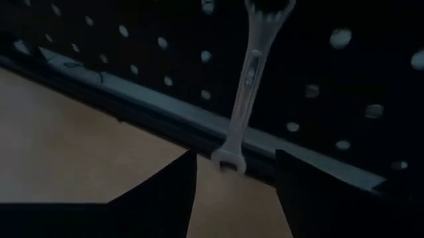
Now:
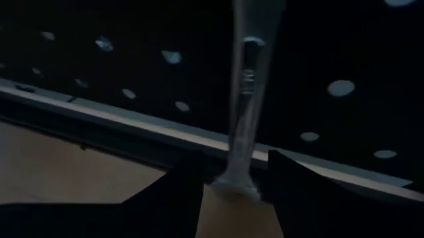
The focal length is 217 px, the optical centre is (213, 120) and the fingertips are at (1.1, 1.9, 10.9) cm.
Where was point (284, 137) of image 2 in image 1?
[271, 125]
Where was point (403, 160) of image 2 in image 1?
[355, 151]
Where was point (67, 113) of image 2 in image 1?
[112, 92]
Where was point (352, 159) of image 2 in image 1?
[320, 148]
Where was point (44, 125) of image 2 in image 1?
[92, 98]
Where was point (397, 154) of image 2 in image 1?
[351, 146]
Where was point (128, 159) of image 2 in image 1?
[152, 133]
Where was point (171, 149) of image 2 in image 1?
[188, 129]
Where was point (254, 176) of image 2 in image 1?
[243, 152]
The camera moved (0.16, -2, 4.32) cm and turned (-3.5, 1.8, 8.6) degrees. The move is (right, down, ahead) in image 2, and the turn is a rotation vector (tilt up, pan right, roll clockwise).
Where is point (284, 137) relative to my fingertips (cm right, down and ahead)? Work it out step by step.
Match in image 1: (271, 125)
Lens distortion: small
Corrected for the turn = (271, 125) rotated by (3.5, -1.8, -8.6) degrees = (263, 104)
Disparity in y = 104 - 137 = -33 px
Pixels from centre = 104 - 120 = -16 px
Depth = (focal length · move down - pixels from centre · move ahead) / disparity = (217 · (-2) - (-16) · 4.32) / (-33) = (-434 - (-69.12)) / (-33) = -364.88 / (-33) = 11.1 cm
Right of the camera = (x - centre x) · depth / focal length = (284 - 213) · 11.1 / 217 = 3.6 cm
Down from the camera = (y - centre y) · depth / focal length = (137 - 120) · 11.1 / 217 = 0.9 cm
From the fingertips = (right, down, depth) - fingertips = (3.6, 0.9, 11.1) - (1.1, 1.9, 10.9) = (2.5, -1.0, 0.2) cm
If I closed now, would that point be between the fingertips? maybe
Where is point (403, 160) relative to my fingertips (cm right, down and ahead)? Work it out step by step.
Match in image 1: (355, 151)
Lens distortion: small
Corrected for the turn = (355, 151) rotated by (3.5, -1.8, -8.6) degrees = (347, 117)
Disparity in x = 347 - 403 = -56 px
Pixels from centre = 347 - 213 = 134 px
Depth = (focal length · move right - pixels from centre · move ahead) / disparity = (217 · 0.16 - 134 · 4.32) / (-56) = (34.72 - 578.88) / (-56) = -544.16 / (-56) = 9.7 cm
Right of the camera = (x - centre x) · depth / focal length = (403 - 213) · 9.7 / 217 = 8.5 cm
Down from the camera = (y - centre y) · depth / focal length = (160 - 120) · 9.7 / 217 = 1.8 cm
From the fingertips = (right, down, depth) - fingertips = (8.5, 1.8, 9.7) - (1.1, 1.9, 10.9) = (7.4, -0.1, -1.2) cm
If I closed now, would that point be between the fingertips? no
